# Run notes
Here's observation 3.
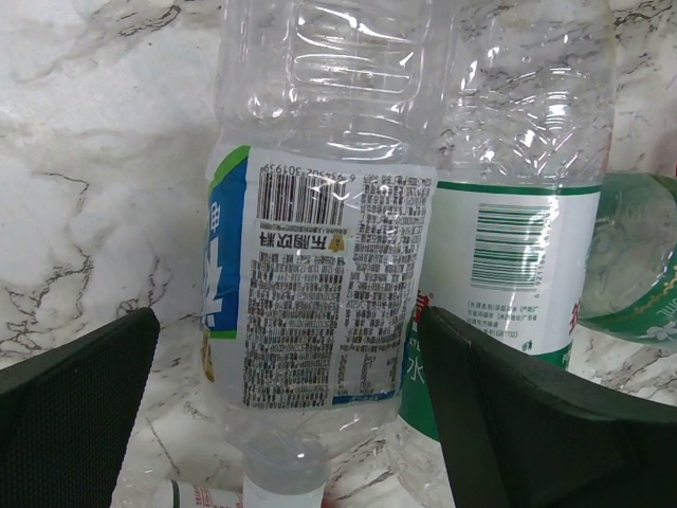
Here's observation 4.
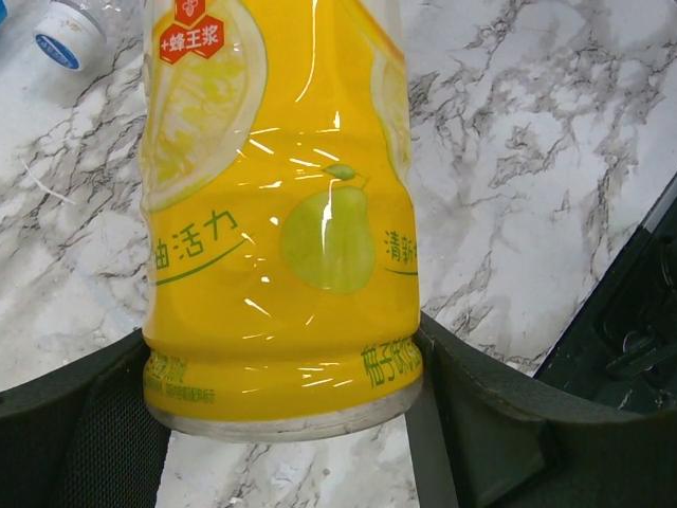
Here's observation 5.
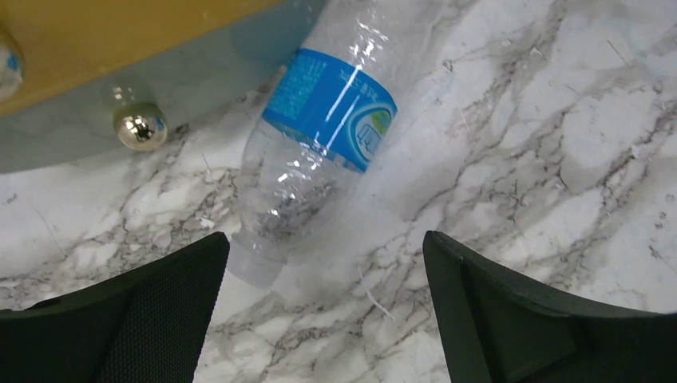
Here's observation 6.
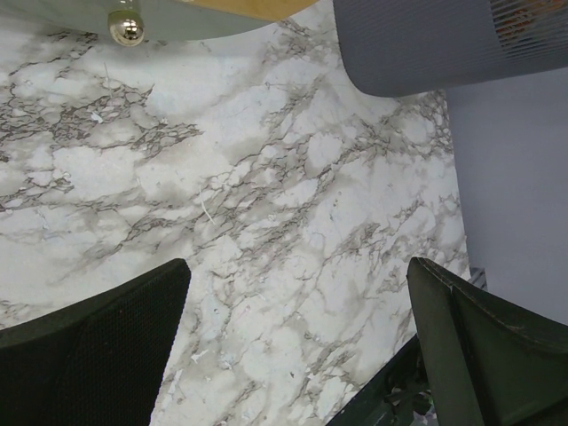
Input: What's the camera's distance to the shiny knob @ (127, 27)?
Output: Its depth is about 26.6 cm.
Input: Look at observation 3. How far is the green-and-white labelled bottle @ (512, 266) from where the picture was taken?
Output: The green-and-white labelled bottle @ (512, 266) sits about 14.1 cm away.
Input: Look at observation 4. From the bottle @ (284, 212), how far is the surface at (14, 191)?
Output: About 24.7 cm.
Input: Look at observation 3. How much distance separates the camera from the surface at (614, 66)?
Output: Looks like 20.8 cm.
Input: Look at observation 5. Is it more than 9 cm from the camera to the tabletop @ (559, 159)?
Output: yes
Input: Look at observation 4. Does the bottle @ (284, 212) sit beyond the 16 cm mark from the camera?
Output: no
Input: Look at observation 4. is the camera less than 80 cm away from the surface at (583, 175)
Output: yes
